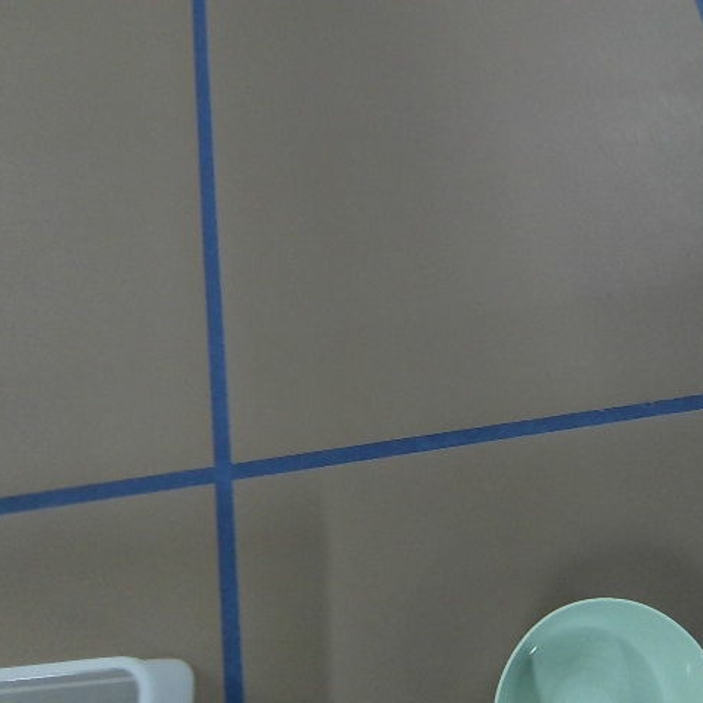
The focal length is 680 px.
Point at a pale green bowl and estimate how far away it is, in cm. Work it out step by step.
Position in the image: (601, 651)
Edge pixels: (514, 651), (702, 651)
Apparent span = 702 − 514 = 188 px
Actual span ≈ 9.7 cm
Depth = focal length × actual span / apparent span = 680 × 9.7 / 188 = 35.1 cm
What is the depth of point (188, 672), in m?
0.360
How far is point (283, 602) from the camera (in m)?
0.377
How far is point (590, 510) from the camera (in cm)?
40.7
